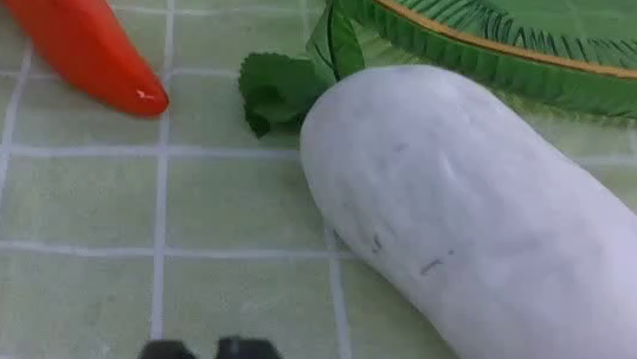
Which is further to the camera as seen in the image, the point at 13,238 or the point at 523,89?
the point at 523,89

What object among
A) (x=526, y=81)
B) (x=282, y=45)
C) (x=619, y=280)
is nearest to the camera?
(x=619, y=280)

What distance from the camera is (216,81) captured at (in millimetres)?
345

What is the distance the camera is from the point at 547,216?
0.246m

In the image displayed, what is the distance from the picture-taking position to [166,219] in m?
0.297

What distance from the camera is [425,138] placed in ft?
0.864

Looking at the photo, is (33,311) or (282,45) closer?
(33,311)

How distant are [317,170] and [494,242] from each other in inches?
2.35

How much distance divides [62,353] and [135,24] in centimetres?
14.3

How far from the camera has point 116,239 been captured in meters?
0.290

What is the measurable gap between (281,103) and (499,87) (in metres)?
0.066

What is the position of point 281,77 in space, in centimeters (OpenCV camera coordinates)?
(-1.1, -3.1, 32.1)

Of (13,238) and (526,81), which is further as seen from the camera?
(526,81)

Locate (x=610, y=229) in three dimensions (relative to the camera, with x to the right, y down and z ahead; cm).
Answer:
(6.4, 1.1, 24.6)

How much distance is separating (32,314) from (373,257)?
8.8 cm

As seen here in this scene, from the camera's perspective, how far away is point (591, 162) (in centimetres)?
33.2

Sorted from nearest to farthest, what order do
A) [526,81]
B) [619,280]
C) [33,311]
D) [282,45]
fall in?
[619,280]
[33,311]
[526,81]
[282,45]

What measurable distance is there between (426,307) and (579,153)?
0.100 m

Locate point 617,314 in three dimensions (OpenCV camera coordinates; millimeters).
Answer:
(62, 28, 234)

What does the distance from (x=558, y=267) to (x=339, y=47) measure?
0.121 meters

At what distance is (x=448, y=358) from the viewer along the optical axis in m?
0.273

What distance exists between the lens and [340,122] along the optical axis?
0.919 feet

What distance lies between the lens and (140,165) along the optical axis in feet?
1.025
